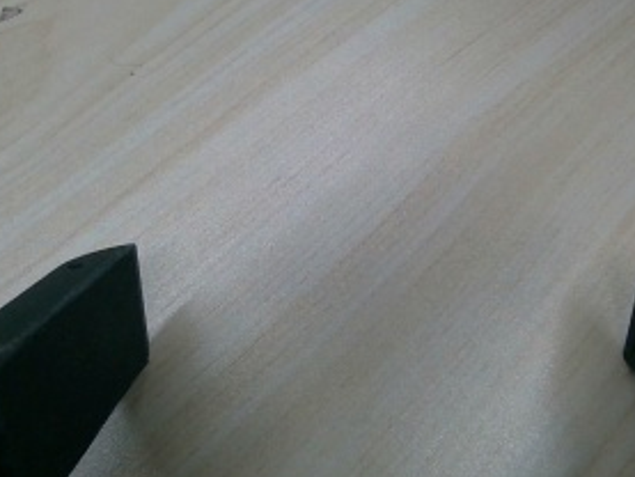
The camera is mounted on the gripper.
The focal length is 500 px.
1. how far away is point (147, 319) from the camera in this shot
106 mm
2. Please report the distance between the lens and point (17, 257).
114 mm
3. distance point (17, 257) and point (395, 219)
86 mm
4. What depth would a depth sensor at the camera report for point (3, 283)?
111 mm
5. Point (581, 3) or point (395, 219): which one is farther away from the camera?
point (581, 3)
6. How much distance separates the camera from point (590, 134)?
122 mm
